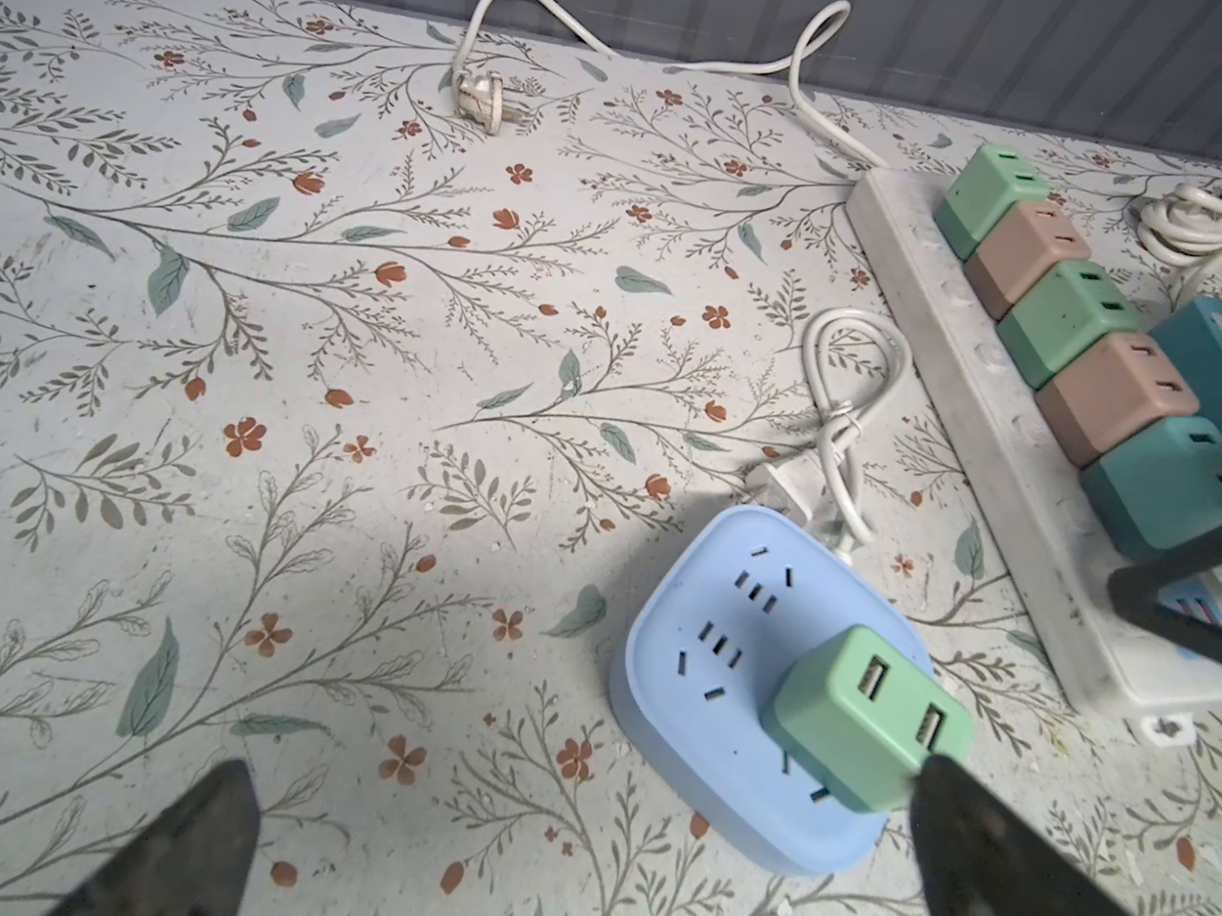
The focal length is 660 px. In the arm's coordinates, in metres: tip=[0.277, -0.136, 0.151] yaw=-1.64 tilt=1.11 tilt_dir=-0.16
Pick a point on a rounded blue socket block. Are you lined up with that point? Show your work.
Rounded blue socket block: at (701, 739)
Going straight down, the gripper lands at: (495, 880)
Gap right in the picture ≈ 0.061 m
Gap up in the picture ≈ 0.033 m
Picture right, in the arm's axes = (cos(yaw), sin(yaw)) = (cos(-1.64), sin(-1.64)) = (-0.069, -0.998)
Picture up, in the arm's axes = (-sin(yaw), cos(yaw)) = (0.998, -0.069)
Move = gap right × picture right + gap up × picture up = 0.061 × (-0.069, -0.998) + 0.033 × (0.998, -0.069) = (0.029, -0.063) m
Target = tip + move = (0.277, -0.136) + (0.029, -0.063) = (0.306, -0.199) m
Length of the move = √(0.029² + (-0.063)²) = 0.069 m
Lined up (within 0.02 m)? 0.069 ≥ 0.02, so no
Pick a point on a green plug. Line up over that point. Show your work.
Green plug: at (858, 715)
Going straight down, the gripper lands at: (495, 880)
Gap right in the picture ≈ 0.089 m
Gap up in the picture ≈ 0.030 m
Picture right, in the arm's axes = (cos(yaw), sin(yaw)) = (cos(-1.64), sin(-1.64)) = (-0.069, -0.998)
Picture up, in the arm's axes = (-sin(yaw), cos(yaw)) = (0.998, -0.069)
Move = gap right × picture right + gap up × picture up = 0.089 × (-0.069, -0.998) + 0.030 × (0.998, -0.069) = (0.024, -0.091) m
Target = tip + move = (0.277, -0.136) + (0.024, -0.091) = (0.301, -0.227) m
Length of the move = √(0.024² + (-0.091)²) = 0.094 m
Lined up before the move (within 0.02 m)? 0.094 ≥ 0.02, so no
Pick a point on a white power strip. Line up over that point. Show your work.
White power strip: at (1124, 674)
Going straight down, the gripper lands at: (495, 880)
Gap right in the picture ≈ 0.230 m
Gap up in the picture ≈ 0.059 m
Picture right, in the arm's axes = (cos(yaw), sin(yaw)) = (cos(-1.64), sin(-1.64)) = (-0.069, -0.998)
Picture up, in the arm's axes = (-sin(yaw), cos(yaw)) = (0.998, -0.069)
Move = gap right × picture right + gap up × picture up = 0.230 × (-0.069, -0.998) + 0.059 × (0.998, -0.069) = (0.043, -0.234) m
Target = tip + move = (0.277, -0.136) + (0.043, -0.234) = (0.320, -0.370) m
Length of the move = √(0.043² + (-0.234)²) = 0.238 m
Lined up before the move (within 0.02 m)? 0.238 ≥ 0.02, so no
